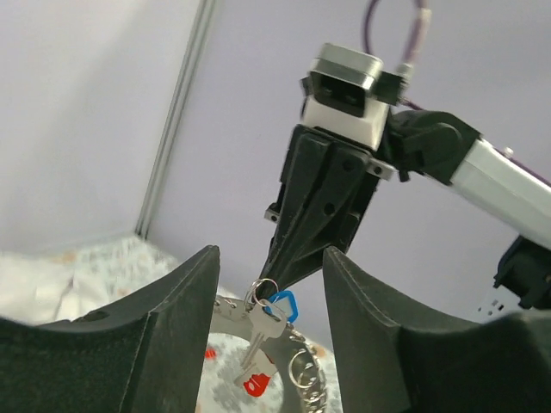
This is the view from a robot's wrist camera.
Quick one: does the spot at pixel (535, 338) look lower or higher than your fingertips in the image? lower
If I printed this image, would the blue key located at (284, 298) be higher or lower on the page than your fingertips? lower
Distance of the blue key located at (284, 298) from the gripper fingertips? 8.8 cm
